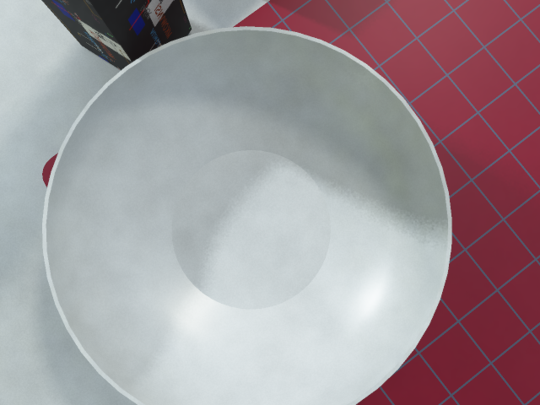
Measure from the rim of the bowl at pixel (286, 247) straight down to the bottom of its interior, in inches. 2.0
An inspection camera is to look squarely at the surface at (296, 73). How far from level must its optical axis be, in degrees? 38
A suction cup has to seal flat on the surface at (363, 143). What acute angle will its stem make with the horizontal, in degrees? 51
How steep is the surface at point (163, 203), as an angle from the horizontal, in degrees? 24
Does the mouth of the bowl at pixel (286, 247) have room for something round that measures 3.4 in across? Yes
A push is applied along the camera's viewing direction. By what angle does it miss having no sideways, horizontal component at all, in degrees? 6
